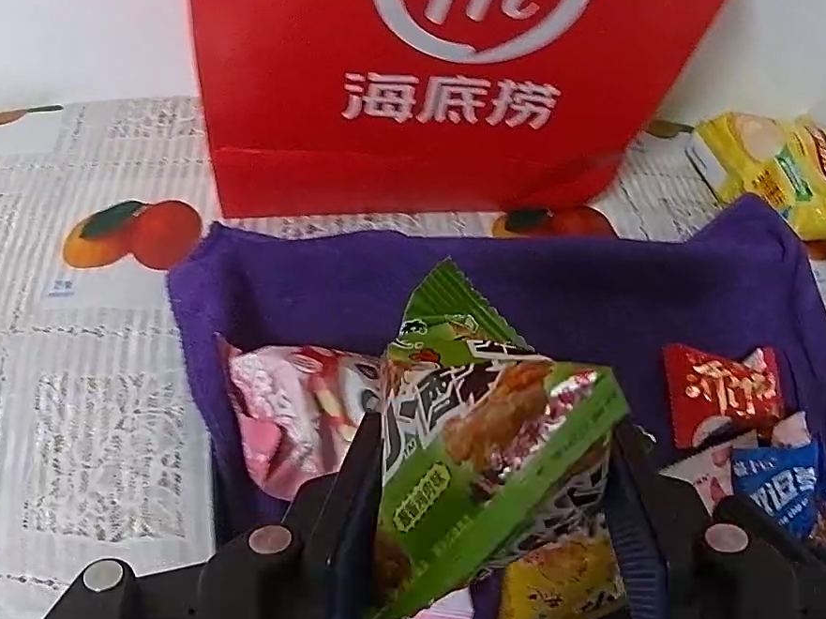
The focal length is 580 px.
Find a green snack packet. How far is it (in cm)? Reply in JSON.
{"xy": [492, 433], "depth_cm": 8.6}
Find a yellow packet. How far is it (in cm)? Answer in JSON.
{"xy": [799, 167], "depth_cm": 37.0}
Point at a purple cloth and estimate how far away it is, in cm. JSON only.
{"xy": [737, 289], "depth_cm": 32.4}
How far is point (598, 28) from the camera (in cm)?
22.5
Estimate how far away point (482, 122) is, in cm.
26.2
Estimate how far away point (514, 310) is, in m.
0.285
